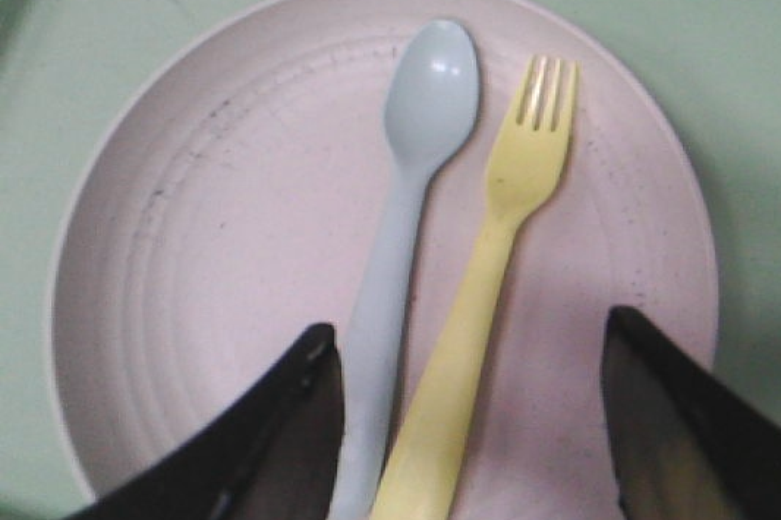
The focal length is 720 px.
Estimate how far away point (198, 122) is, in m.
0.256
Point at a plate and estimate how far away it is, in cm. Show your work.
Location: (223, 226)
Edge pixels: (74, 210), (715, 291)
Apparent span = √((715 - 74)² + (291 - 210)²) = 646 px
Physical span ≈ 20.1 cm
Distance = focal length · physical span / apparent span = 720 · 20.1 / 646 = 22.4 cm
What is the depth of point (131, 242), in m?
0.244
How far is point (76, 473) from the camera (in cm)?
20.3
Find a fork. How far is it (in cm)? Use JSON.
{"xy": [529, 153], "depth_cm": 24.6}
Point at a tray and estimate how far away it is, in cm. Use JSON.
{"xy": [772, 19], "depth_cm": 26.2}
